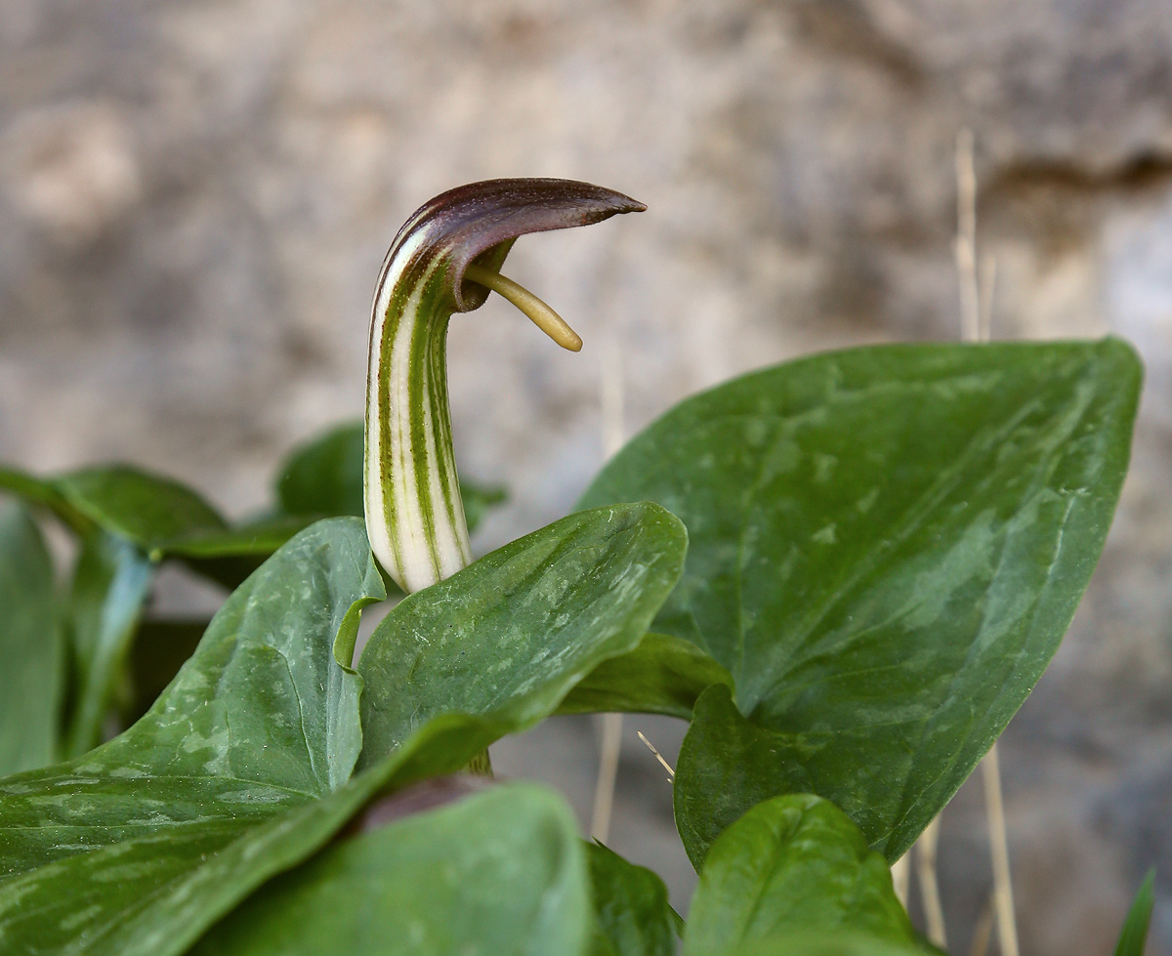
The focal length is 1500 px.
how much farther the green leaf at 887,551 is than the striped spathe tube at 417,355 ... 4.0 cm.
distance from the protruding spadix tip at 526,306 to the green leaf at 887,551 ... 8.4 cm.
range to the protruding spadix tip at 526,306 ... 23.1 cm.
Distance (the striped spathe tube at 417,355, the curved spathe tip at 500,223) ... 2.4 cm.
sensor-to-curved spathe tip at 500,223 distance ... 22.4 cm.
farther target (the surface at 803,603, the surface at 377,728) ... The surface at 803,603.
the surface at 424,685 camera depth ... 23.1 cm.
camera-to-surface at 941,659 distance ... 25.3 cm.
